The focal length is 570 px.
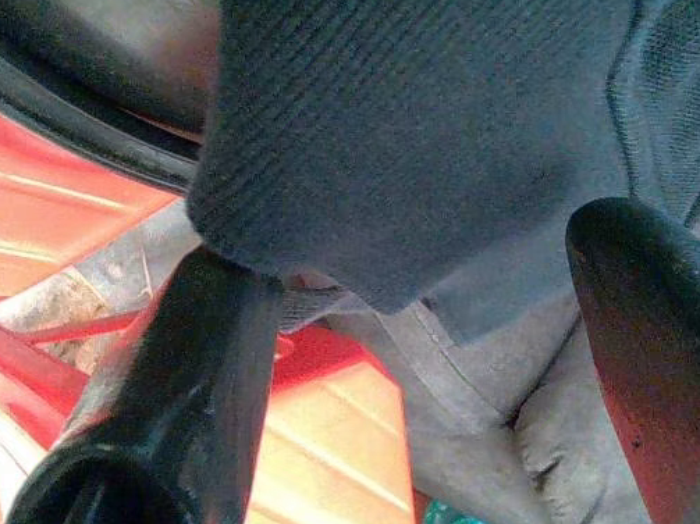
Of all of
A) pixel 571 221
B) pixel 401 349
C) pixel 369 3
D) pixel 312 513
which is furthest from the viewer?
pixel 401 349

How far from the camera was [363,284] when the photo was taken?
10.2 centimetres

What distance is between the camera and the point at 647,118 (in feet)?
0.35

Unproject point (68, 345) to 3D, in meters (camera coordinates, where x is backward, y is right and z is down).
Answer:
(-0.679, -0.338, 0.100)

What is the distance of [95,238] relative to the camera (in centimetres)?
31.2

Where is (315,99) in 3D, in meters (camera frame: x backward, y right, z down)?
(-0.064, -0.004, -0.019)

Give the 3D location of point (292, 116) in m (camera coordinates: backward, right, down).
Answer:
(-0.065, -0.007, -0.017)

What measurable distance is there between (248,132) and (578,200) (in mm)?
71

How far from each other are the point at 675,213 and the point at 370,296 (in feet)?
0.27

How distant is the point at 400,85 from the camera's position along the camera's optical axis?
0.07 m

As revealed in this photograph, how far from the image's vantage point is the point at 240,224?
7.1cm

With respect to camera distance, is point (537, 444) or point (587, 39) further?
point (537, 444)

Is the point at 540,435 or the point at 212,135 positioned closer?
the point at 212,135

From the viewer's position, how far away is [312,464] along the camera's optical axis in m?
0.42

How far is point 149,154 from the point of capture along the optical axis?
0.579ft

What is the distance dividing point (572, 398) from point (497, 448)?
0.332ft

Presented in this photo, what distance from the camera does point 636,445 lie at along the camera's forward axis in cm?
8.1

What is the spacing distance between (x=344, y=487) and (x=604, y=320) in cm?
39.0

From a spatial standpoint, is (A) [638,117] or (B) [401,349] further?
(B) [401,349]

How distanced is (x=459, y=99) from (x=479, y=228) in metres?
0.04

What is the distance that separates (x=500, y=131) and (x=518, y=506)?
0.70 m

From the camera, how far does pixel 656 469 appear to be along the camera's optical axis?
0.07 m

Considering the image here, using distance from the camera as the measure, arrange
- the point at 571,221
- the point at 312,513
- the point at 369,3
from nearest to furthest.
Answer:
1. the point at 369,3
2. the point at 571,221
3. the point at 312,513
